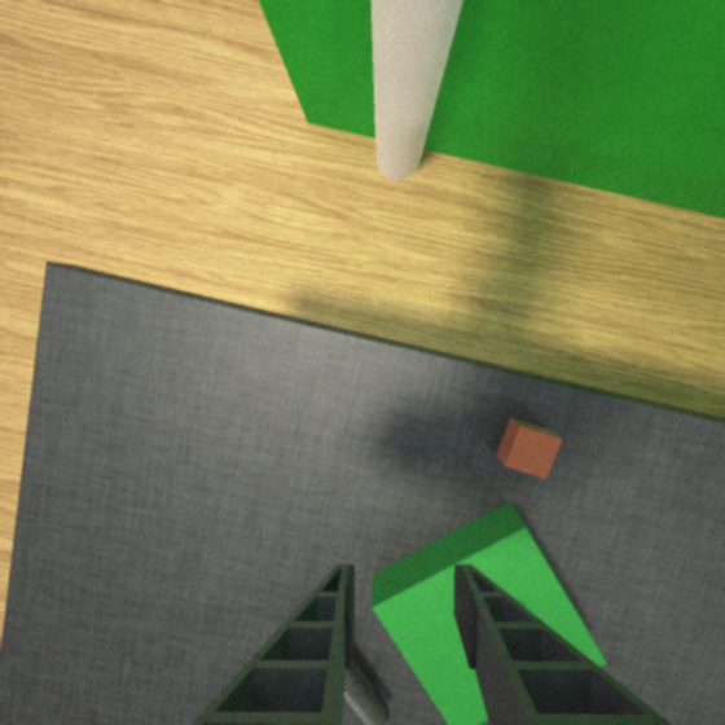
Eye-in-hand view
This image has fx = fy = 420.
(1) what depth is the box at x=427, y=605 at
(Unit: millimetres) No need to be exact. Format: JSON
Solution: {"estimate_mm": 257}
(2) How far is the block at x=528, y=448 away from the box at x=427, y=605 in millimetres? No need to be exact. Format: JSON
Solution: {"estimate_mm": 115}
(3) Looking at this photo, what's the depth of the spot at x=540, y=44 in millimetres? No need to be exact. Format: JSON
Solution: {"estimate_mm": 472}
